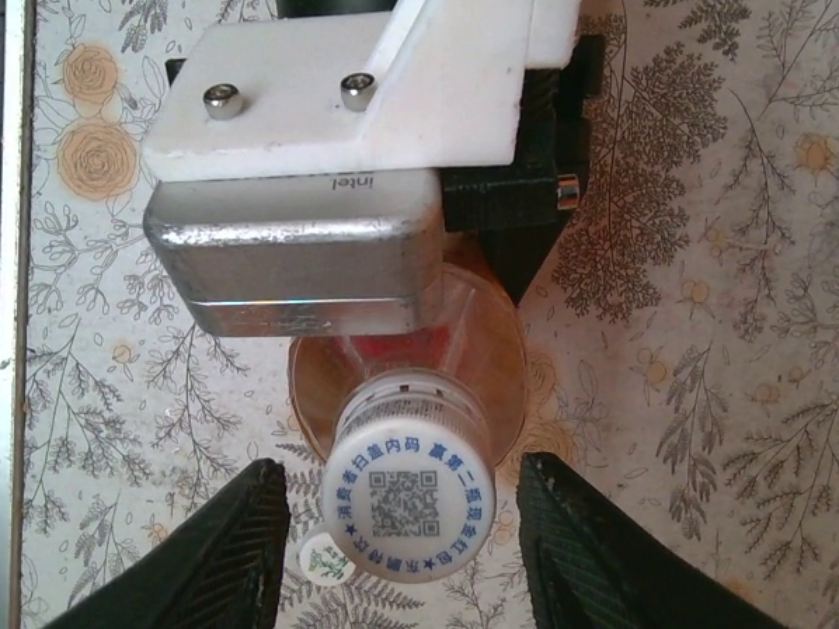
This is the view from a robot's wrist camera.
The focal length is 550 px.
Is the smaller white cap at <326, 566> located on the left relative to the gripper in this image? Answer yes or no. Yes.
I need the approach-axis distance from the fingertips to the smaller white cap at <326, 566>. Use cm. 12.0 cm.
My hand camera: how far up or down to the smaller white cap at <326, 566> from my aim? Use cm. 18.4 cm down.
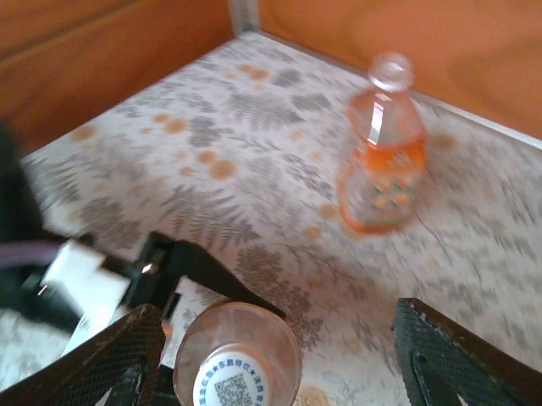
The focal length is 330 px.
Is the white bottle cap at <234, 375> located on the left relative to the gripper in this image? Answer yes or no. Yes.
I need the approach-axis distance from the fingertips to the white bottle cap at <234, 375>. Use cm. 1.1 cm.
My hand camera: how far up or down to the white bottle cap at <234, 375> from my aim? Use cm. 4.3 cm down.
